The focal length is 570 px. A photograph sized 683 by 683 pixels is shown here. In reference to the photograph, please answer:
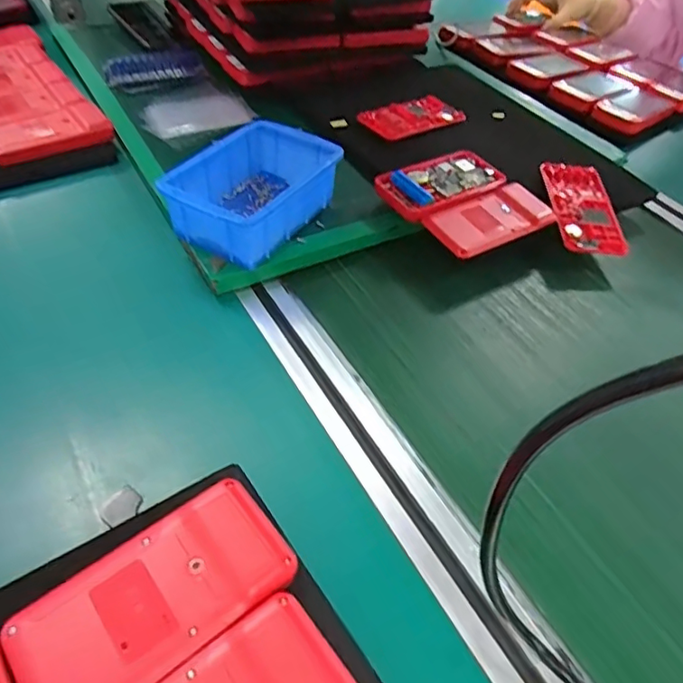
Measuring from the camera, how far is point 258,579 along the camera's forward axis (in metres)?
0.266

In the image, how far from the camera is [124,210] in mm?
640

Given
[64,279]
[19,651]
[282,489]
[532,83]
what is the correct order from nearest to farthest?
[19,651]
[64,279]
[532,83]
[282,489]

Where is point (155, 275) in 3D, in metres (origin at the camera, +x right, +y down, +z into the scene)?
(-0.236, -0.084, 0.723)

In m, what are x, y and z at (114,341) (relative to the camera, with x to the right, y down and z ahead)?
(-0.303, -0.001, 0.758)

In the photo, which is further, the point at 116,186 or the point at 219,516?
the point at 116,186

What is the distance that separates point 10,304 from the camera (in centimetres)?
66.7

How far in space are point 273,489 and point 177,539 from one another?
0.609 m

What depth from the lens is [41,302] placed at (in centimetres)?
68.2

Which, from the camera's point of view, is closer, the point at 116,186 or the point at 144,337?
the point at 116,186

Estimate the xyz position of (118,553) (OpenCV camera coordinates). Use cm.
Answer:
(-10.6, 10.1, 27.1)

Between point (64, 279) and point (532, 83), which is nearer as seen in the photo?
point (64, 279)

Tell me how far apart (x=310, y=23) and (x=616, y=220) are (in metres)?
0.430

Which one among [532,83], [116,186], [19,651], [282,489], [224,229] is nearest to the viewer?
[19,651]

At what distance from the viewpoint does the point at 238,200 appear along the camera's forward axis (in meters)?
0.540

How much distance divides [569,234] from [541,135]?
0.207 metres

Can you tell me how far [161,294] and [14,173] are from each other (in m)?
0.210

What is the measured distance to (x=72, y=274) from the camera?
2.216ft

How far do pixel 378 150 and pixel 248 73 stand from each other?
7.87 inches

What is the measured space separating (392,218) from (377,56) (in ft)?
1.132

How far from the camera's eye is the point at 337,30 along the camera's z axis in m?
0.710

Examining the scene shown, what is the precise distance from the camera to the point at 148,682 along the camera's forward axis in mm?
236

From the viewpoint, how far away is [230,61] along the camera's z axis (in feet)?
2.184
